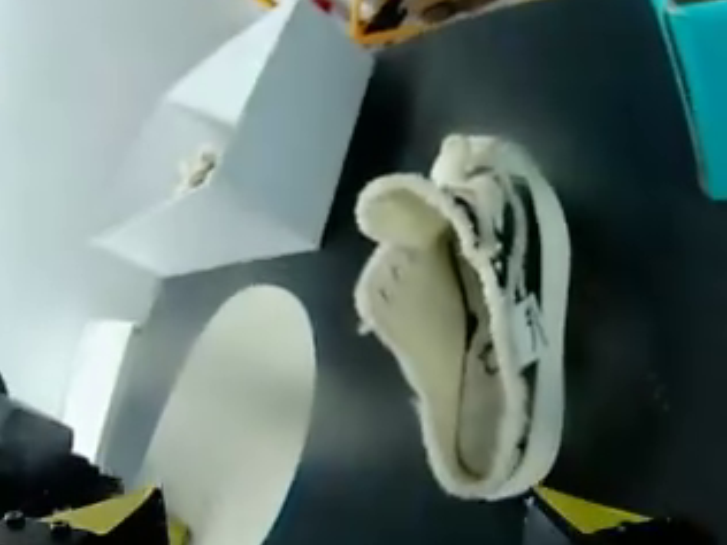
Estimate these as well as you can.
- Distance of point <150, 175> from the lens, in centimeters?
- Roughly 74.6 centimeters.
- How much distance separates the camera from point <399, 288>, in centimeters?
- Roughly 30.0 centimeters.
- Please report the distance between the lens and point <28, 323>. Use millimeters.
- Roughly 1239 millimeters.
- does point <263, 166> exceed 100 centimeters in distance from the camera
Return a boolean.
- False
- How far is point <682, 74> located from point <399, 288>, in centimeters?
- Roughly 21.3 centimeters.
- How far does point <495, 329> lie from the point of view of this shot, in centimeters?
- Roughly 23.9 centimeters.
